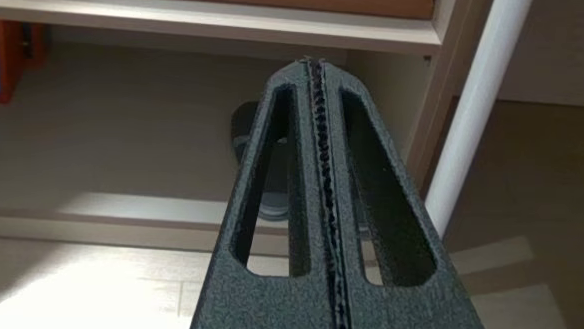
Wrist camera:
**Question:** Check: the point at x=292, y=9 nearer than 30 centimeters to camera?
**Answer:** No.

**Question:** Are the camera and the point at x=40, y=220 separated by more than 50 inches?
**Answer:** No.

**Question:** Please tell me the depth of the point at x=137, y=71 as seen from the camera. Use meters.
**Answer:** 1.270 meters.

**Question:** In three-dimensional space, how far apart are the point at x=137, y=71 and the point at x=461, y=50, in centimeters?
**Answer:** 69.5 centimeters.

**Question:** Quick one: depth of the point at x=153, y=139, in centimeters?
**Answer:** 114.1 centimeters.

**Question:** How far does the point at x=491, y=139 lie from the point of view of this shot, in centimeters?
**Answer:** 138.5 centimeters.

